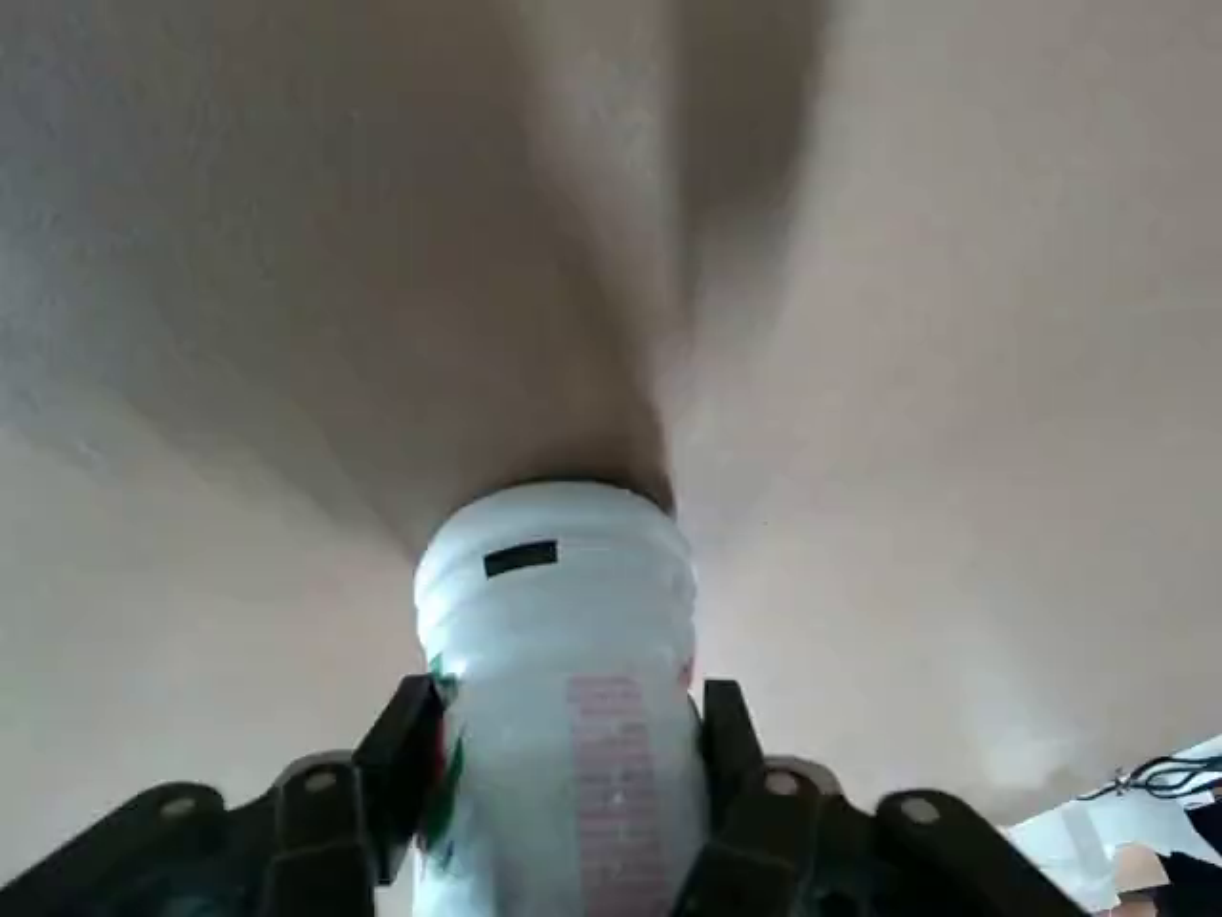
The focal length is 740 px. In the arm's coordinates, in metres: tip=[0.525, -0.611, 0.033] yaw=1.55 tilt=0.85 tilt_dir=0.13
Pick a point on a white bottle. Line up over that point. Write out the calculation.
White bottle: at (554, 587)
Going straight down, the gripper lands at: (555, 551)
Offset right in the image: about -0.001 m
Offset up in the image: about 0.032 m (as if seen from straight overhead; perspective puts the point's pixel below the landing spot)
Image right, in the arm's axes = (cos(yaw), sin(yaw)) = (cos(1.55), sin(1.55)) = (0.021, 1.000)
Image up, in the arm's axes = (-sin(yaw), cos(yaw)) = (-1.000, 0.021)
Move = offset right * image right + offset up * image up = -0.001 * (0.021, 1.000) + 0.032 * (-1.000, 0.021) = (-0.032, 0.000) m
Target = tip + move = (0.525, -0.611) + (-0.032, 0.000) = (0.493, -0.611) m
Distance to move = sqrt((-0.032)^2 + 0.000^2) = 0.032 m
Already lined up (within 0.02 m)? 0.032 >= 0.02, so no
